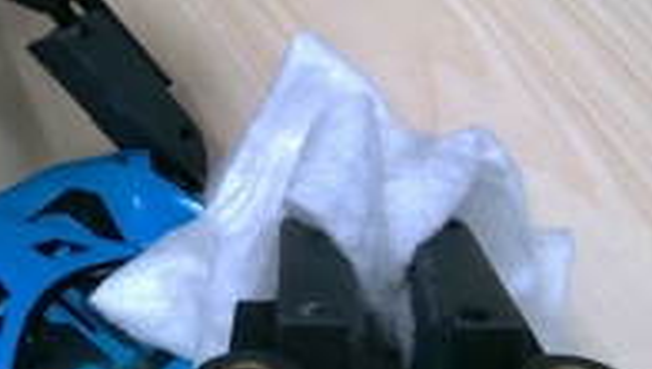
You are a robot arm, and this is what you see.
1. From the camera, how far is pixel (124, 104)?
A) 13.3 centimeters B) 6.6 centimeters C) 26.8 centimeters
A
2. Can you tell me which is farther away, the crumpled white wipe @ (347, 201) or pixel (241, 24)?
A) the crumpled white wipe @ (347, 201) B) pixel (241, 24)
B
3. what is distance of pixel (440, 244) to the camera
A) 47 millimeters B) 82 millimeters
B
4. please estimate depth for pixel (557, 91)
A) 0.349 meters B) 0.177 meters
B
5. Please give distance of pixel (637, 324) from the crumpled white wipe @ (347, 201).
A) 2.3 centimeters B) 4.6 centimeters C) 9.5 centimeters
C
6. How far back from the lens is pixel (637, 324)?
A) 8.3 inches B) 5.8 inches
B
